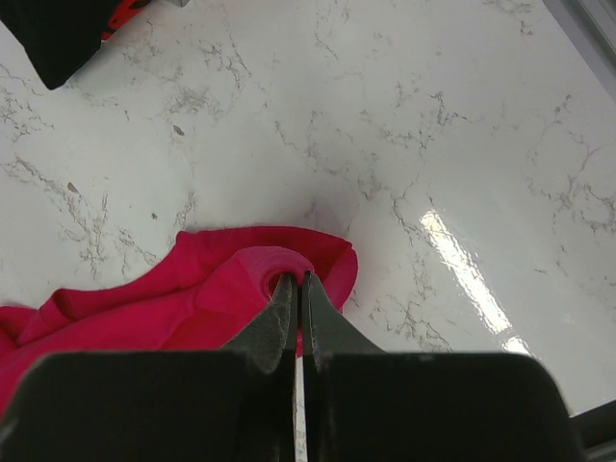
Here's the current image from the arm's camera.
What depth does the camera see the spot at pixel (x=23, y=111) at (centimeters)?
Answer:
36.9
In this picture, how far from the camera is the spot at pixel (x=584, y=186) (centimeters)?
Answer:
25.7
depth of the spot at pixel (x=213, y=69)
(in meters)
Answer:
0.316
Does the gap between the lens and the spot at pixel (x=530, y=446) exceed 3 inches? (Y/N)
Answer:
N
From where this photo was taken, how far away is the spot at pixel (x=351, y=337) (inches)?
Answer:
3.4
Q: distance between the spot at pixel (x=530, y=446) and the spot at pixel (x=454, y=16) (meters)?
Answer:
0.307
